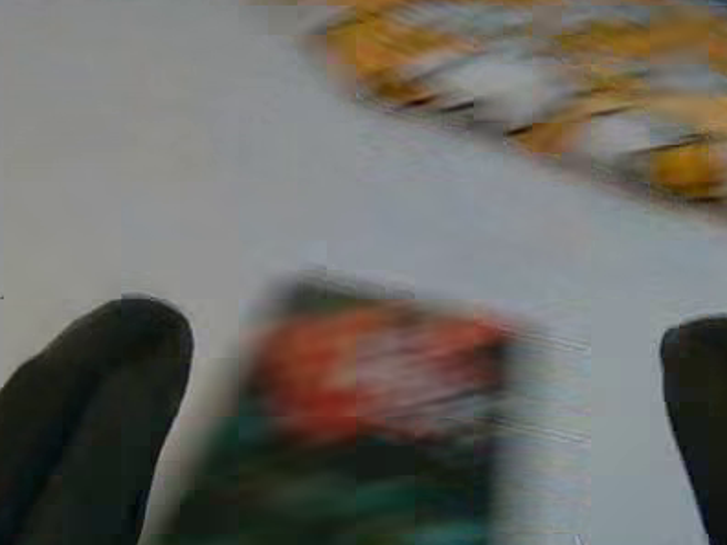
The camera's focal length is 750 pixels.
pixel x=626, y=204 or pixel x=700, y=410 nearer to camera Pixel x=700, y=410 is closer.
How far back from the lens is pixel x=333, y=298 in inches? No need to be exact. Looks like 17 inches.
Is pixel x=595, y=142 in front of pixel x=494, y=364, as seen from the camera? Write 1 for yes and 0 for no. 0
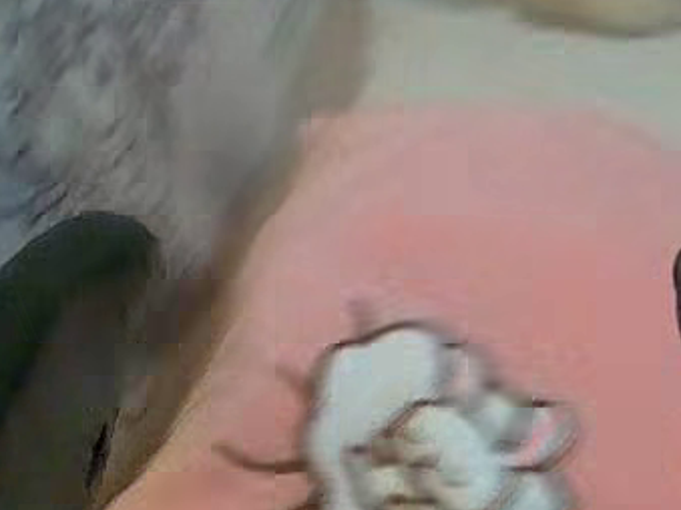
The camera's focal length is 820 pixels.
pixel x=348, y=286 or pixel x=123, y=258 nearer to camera Pixel x=123, y=258 is closer.
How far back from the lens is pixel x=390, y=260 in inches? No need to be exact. Looks like 11 inches.
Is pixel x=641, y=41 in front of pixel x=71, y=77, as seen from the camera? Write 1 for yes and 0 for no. 0
